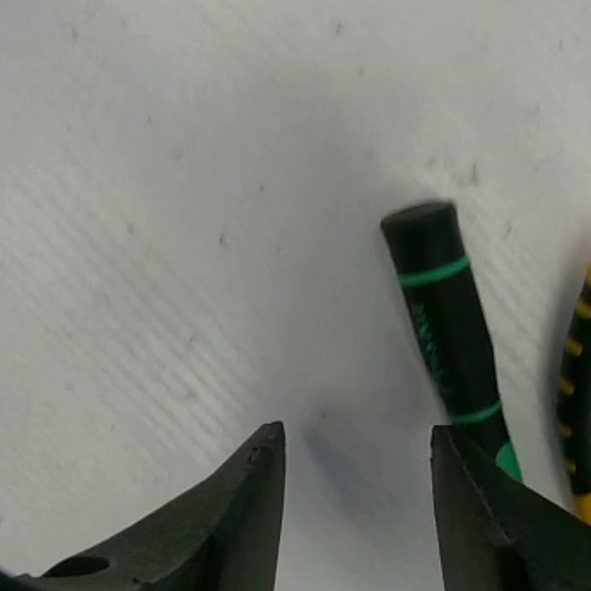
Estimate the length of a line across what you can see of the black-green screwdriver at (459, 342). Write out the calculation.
Physical size ≈ 1.6 cm
Edges: (421, 353), (488, 335)
Size in pixels = √((488 - 421)² + (353 - 335)²) = 69 px
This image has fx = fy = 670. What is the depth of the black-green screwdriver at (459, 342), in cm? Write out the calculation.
Distance = focal length × physical size / size in pixels = 670 × 1.6 / 69 = 15.5 cm
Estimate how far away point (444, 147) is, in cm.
14.9
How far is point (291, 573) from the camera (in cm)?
17.4
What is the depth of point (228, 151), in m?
0.147
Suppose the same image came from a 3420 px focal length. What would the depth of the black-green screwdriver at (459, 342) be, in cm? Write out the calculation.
Distance = focal length × physical size / size in pixels = 3420 × 1.6 / 69 = 79.3 cm
